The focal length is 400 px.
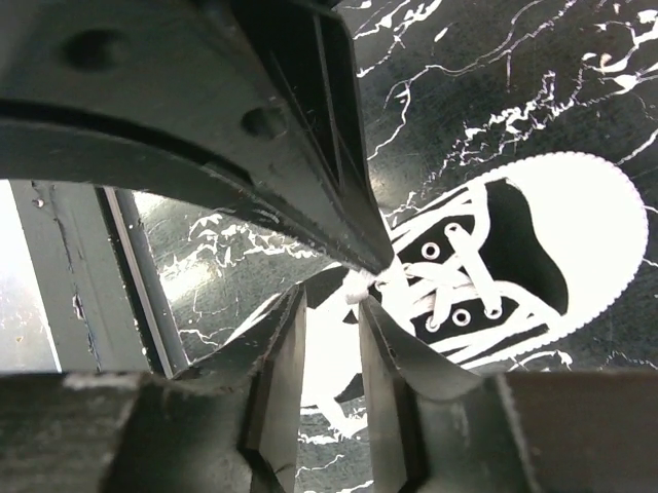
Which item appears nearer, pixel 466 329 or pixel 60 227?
pixel 466 329

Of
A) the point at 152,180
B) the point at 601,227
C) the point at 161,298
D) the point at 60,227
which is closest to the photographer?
the point at 152,180

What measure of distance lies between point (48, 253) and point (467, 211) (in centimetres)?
42.2

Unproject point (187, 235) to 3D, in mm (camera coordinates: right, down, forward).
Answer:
(-124, -13, 343)

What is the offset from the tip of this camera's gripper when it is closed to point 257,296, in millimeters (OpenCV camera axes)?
(-57, 16, 164)

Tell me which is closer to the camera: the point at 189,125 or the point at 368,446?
the point at 189,125

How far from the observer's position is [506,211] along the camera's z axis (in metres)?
0.202

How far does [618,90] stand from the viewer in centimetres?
21.5

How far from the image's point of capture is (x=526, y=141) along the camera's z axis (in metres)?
0.234

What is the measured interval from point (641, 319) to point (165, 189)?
241mm

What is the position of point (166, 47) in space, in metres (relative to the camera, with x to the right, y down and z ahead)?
(-0.021, -0.026, 0.051)

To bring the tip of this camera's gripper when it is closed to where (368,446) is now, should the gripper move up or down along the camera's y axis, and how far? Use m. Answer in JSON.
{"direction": "down", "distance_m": 0.115}

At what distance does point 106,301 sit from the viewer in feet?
1.253

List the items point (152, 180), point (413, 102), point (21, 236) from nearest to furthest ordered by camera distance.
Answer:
point (152, 180), point (413, 102), point (21, 236)

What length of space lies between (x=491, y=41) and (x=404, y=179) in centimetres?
9.7

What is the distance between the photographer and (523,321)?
0.647 ft

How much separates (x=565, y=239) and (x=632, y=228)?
2.8cm

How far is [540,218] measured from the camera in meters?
0.198

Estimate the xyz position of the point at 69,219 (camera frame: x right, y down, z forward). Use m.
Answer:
(-0.267, -0.032, 0.404)

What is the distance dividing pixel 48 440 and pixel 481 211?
0.198 m

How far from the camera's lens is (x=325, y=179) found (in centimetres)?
9.8

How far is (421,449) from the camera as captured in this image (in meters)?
0.056

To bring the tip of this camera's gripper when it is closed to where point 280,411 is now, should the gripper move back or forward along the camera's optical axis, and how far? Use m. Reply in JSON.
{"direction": "back", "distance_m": 0.067}

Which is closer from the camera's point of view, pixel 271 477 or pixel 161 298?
pixel 271 477

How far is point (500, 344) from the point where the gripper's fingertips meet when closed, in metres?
0.106

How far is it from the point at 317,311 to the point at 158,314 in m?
0.219

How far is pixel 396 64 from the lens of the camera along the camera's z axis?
0.266 metres
